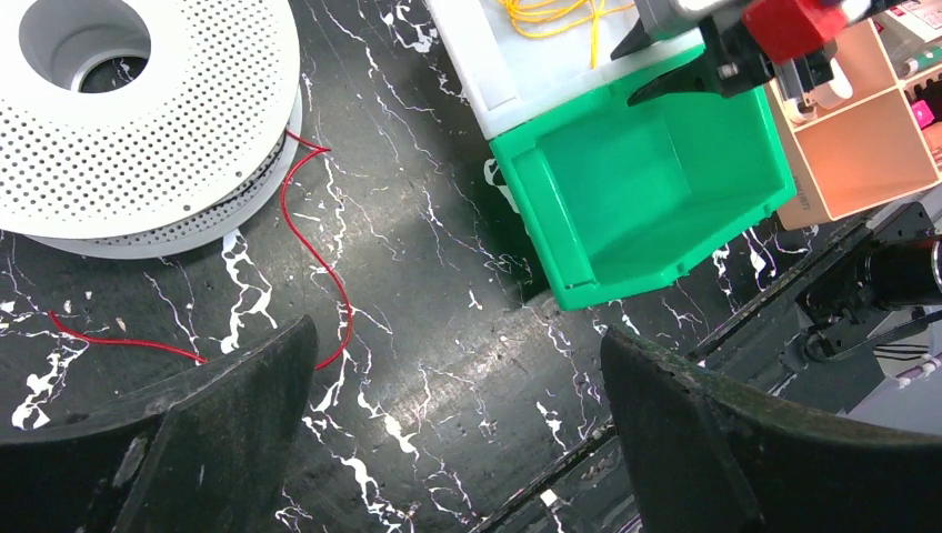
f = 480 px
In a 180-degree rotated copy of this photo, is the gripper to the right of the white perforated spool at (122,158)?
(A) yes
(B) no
(B)
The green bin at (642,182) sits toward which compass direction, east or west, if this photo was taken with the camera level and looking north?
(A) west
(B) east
(B)
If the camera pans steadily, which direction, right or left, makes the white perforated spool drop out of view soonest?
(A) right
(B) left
(A)
